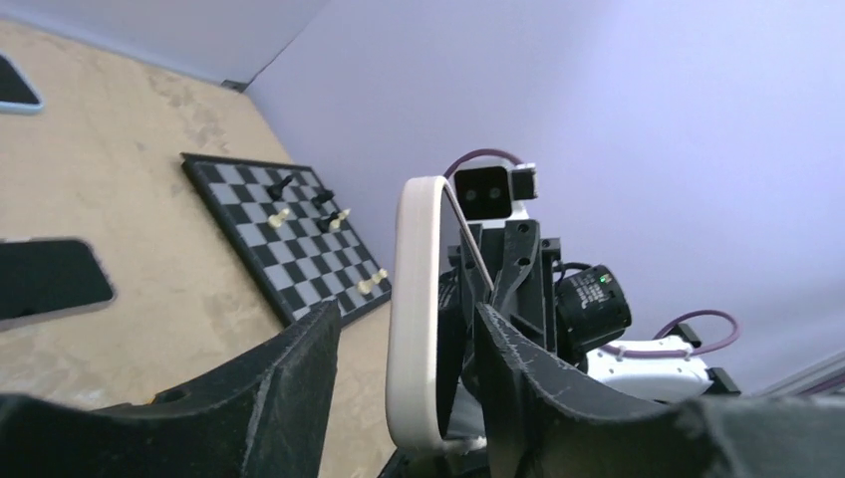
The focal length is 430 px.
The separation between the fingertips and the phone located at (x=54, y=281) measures 378 mm.
